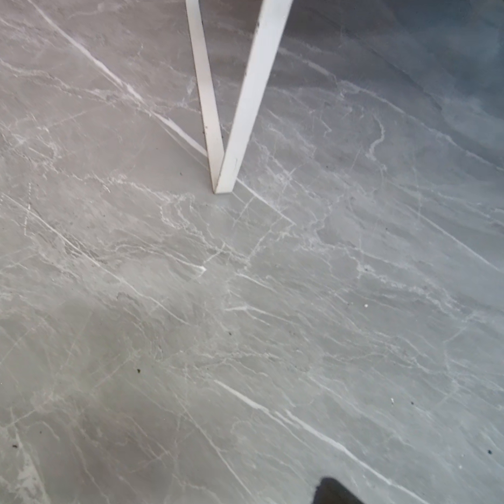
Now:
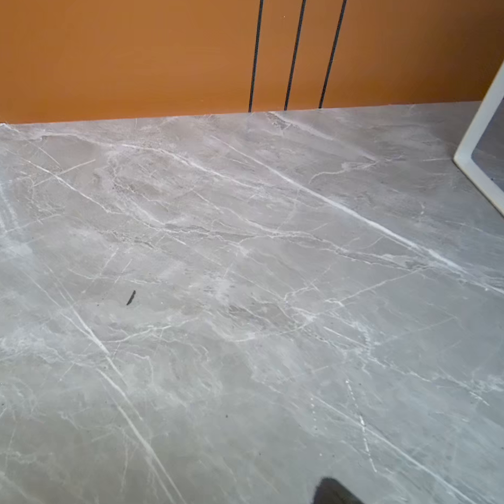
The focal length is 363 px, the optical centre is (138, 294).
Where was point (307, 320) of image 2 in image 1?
[18, 143]
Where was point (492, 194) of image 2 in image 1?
[195, 35]
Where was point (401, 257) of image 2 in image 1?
[105, 91]
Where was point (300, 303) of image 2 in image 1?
[18, 130]
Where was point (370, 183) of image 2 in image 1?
[112, 24]
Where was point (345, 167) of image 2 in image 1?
[100, 7]
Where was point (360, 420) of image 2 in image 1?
[28, 207]
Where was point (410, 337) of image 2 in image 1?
[83, 151]
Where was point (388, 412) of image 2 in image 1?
[47, 201]
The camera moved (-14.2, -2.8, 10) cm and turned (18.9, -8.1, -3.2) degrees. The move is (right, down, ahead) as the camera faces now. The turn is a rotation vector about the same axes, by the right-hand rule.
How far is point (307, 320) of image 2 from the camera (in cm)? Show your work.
In image 1: (18, 143)
Lens distortion: small, but non-square pixels can throw off triangulation
Estimated depth: about 20.7 cm
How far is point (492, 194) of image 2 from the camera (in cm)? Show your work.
In image 1: (195, 35)
Lens distortion: small, but non-square pixels can throw off triangulation
Estimated depth: about 25.3 cm
